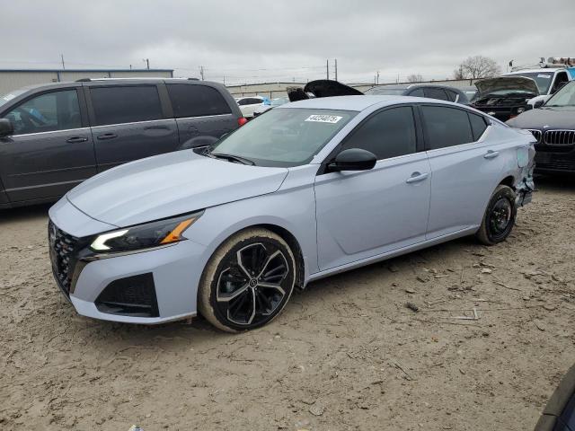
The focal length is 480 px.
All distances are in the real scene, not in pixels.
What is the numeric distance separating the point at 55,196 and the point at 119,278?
3912 mm

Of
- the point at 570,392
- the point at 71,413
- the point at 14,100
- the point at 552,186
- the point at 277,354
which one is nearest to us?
the point at 570,392

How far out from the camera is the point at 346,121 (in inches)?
149

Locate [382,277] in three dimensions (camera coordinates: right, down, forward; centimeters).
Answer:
(83, 55, 422)

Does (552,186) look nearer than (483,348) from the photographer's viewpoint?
No

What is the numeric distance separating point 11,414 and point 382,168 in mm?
2921

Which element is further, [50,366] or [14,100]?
[14,100]

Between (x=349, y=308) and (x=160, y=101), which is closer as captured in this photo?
(x=349, y=308)

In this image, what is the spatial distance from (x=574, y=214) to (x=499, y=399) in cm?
438

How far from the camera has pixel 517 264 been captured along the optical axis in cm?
450

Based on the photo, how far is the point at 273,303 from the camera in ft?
11.1

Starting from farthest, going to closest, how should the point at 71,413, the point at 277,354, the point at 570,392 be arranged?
the point at 277,354 → the point at 71,413 → the point at 570,392

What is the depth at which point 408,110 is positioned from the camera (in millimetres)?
4188

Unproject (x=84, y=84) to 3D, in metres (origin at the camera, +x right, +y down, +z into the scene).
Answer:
(-2.71, -1.74, 6.41)

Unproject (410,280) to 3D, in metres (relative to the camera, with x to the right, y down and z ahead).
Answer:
(1.06, 0.56, 4.16)

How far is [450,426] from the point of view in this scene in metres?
2.42

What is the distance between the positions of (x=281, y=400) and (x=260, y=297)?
832mm

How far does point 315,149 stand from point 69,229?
179cm

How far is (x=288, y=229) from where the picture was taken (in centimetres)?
332

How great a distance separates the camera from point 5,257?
488 cm

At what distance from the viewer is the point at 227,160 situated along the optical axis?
3.83 m

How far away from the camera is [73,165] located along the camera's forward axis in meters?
6.20

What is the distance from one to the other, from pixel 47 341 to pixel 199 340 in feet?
3.38
